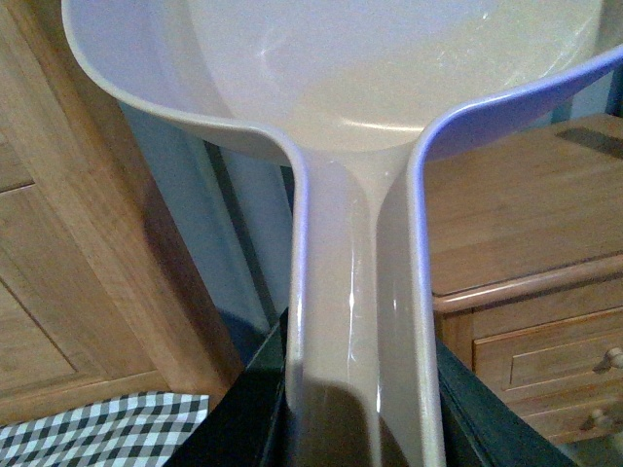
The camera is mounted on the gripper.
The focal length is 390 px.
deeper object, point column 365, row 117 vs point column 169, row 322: Point column 169, row 322.
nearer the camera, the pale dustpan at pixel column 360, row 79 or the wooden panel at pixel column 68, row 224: The pale dustpan.
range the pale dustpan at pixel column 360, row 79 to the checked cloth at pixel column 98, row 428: 16.8 inches.
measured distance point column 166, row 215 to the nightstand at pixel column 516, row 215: 17.7 inches.
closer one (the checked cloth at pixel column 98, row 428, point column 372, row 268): Point column 372, row 268.
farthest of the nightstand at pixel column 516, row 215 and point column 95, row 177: The nightstand at pixel column 516, row 215.
